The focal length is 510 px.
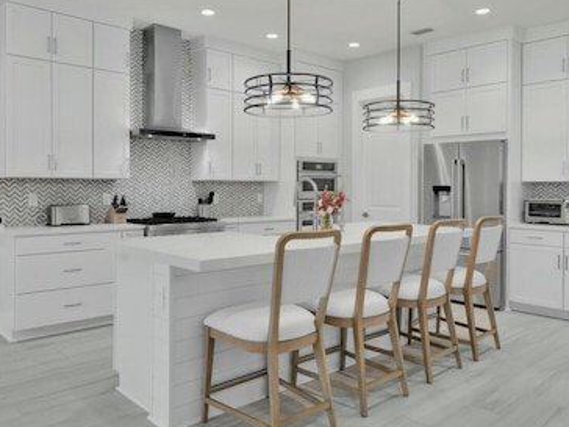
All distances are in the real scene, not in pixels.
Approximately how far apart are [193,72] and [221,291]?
368cm

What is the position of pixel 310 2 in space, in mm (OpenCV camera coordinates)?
(231, -1906, 4531)

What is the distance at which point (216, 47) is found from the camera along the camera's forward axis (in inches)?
223

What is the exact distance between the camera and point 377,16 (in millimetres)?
4948

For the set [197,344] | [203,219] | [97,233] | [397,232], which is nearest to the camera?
[197,344]

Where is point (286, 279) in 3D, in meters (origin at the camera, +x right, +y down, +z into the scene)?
(0.01, 0.30, 2.39)

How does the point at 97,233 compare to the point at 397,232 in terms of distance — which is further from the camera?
the point at 97,233

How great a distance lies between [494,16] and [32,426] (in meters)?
5.02

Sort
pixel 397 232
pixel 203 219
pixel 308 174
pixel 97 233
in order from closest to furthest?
pixel 397 232, pixel 97 233, pixel 203 219, pixel 308 174

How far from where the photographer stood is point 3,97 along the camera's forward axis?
14.0 feet

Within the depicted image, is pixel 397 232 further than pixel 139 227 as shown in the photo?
No

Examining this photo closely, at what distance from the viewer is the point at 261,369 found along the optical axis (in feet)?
9.88

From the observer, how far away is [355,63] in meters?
6.74

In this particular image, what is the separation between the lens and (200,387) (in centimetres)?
275

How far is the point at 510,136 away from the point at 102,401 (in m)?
4.45

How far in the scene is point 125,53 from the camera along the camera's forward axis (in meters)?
4.97

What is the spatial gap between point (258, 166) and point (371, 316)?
3.47m

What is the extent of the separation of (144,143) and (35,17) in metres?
1.58

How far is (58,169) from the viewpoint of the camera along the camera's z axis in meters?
4.57

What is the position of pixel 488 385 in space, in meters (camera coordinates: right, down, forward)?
(1.29, 1.08, 3.29)

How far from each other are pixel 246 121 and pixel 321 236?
379 cm

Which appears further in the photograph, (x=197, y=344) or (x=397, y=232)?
(x=397, y=232)

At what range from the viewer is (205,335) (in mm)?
2733
